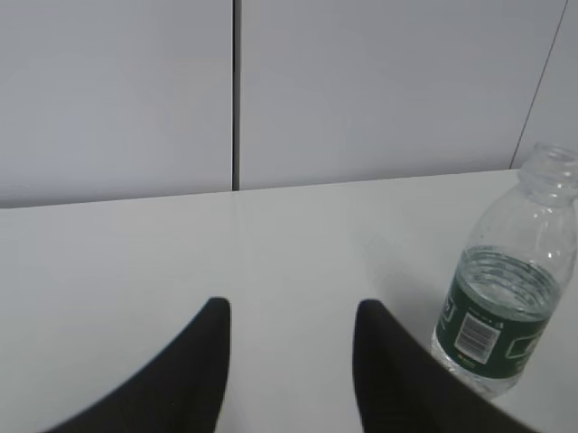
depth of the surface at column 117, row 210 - 18.3 inches
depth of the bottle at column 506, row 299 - 10.1 inches
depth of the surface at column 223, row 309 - 4.2 inches
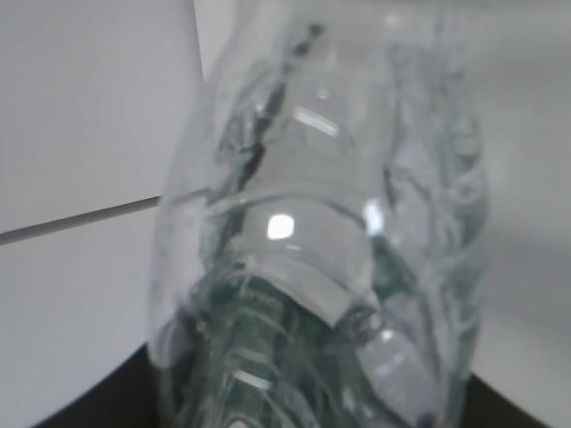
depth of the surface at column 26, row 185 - 13.2 inches
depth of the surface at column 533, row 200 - 8.0 inches
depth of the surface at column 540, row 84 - 7.4 inches
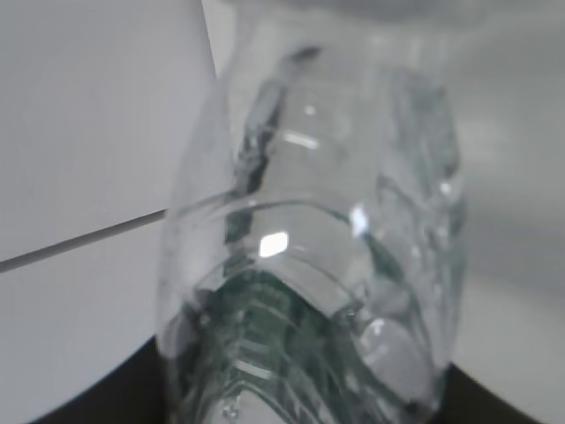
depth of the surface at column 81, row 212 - 13.8 inches
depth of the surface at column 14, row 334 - 13.0 inches
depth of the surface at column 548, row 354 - 8.5 inches
